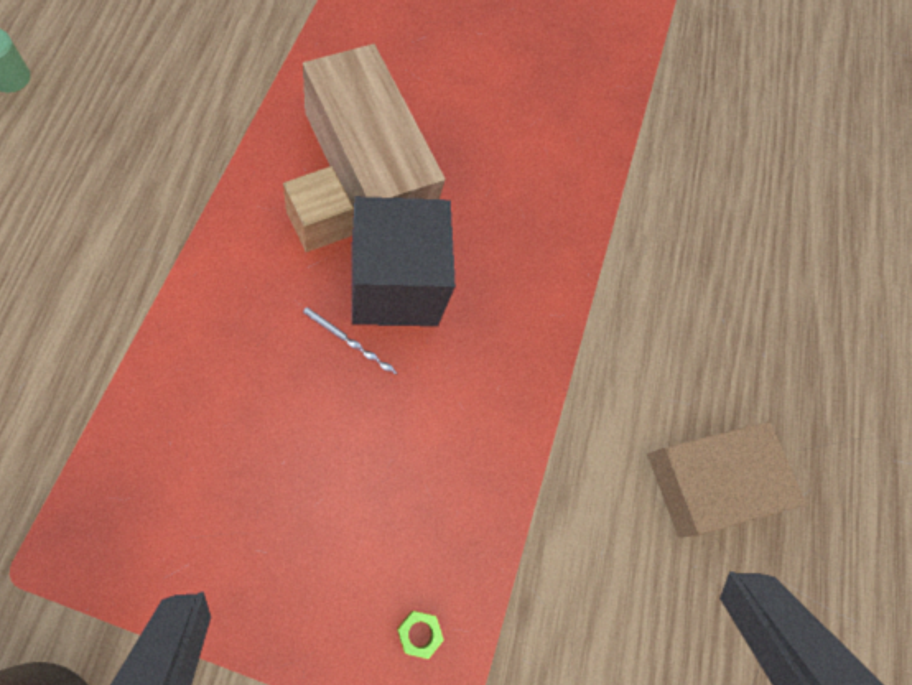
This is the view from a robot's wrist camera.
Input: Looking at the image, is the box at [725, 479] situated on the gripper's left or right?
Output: right
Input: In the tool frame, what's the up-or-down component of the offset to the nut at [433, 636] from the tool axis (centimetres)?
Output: 17.1 centimeters down
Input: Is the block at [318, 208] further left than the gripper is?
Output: yep
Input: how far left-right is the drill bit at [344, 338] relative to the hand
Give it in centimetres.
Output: 3.3 centimeters left
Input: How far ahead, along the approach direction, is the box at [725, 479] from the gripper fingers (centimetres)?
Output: 17.8 centimeters
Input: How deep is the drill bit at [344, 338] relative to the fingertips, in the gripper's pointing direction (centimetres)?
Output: 23.8 centimeters
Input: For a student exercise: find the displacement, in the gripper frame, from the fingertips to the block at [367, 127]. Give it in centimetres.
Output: 2.0 centimeters left, 3.4 centimeters up, 29.9 centimeters forward
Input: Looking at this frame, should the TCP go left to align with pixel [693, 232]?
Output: nope
